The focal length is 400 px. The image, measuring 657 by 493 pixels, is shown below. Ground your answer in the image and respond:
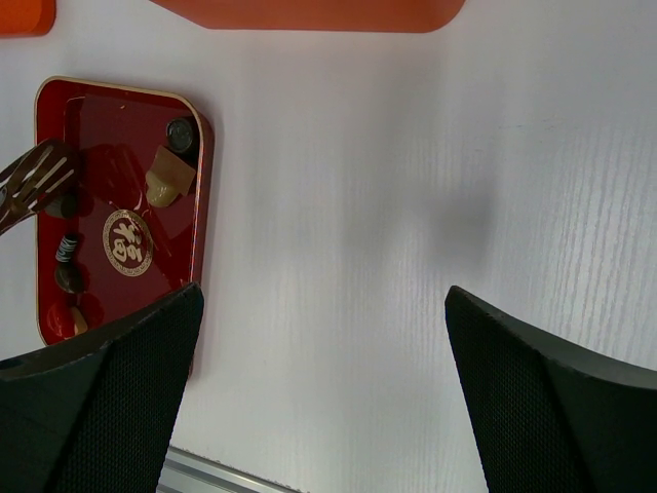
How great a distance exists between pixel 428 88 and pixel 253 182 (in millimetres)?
129

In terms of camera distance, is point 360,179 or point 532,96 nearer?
point 532,96

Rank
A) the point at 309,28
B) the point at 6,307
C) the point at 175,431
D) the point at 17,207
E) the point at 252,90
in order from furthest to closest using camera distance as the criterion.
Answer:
the point at 6,307 → the point at 175,431 → the point at 17,207 → the point at 252,90 → the point at 309,28

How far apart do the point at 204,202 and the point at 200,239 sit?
2.8 centimetres

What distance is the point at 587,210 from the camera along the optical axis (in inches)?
8.05

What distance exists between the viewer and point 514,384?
0.096 metres

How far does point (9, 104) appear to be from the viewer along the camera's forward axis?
0.361 m

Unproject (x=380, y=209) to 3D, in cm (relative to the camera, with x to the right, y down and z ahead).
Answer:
(3.1, -2.3, 24.6)

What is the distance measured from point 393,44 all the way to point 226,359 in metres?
0.250

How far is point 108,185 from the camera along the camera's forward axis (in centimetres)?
32.8

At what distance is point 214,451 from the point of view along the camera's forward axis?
0.334m

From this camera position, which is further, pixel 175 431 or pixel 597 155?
pixel 175 431

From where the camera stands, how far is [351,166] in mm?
249

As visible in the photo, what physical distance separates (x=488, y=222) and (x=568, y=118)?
6.5cm

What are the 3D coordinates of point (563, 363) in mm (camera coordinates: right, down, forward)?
(47, 23, 80)

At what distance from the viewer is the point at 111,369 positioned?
0.288 ft

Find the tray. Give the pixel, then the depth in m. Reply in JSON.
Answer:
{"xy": [200, 205], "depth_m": 0.283}

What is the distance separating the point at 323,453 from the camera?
0.960 ft
